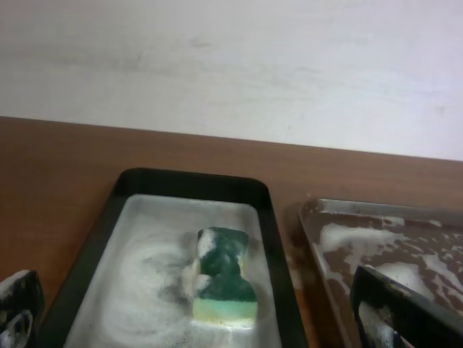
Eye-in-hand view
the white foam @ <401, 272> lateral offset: right by 22.2cm
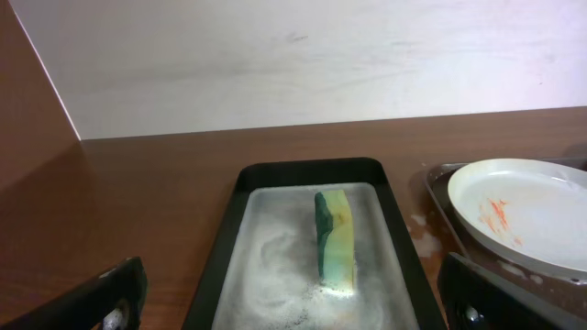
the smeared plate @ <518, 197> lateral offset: right by 27.2cm
